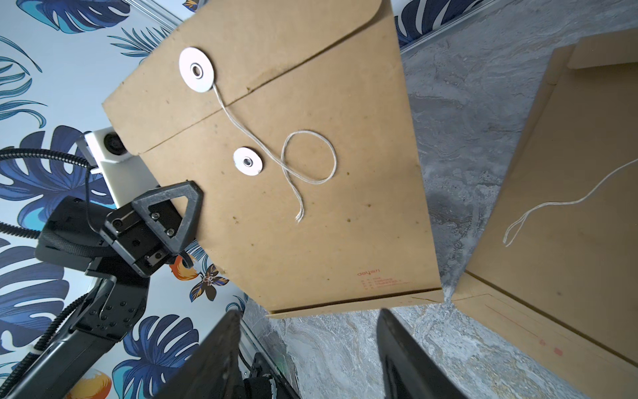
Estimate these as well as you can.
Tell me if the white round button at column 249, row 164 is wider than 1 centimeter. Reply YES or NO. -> YES
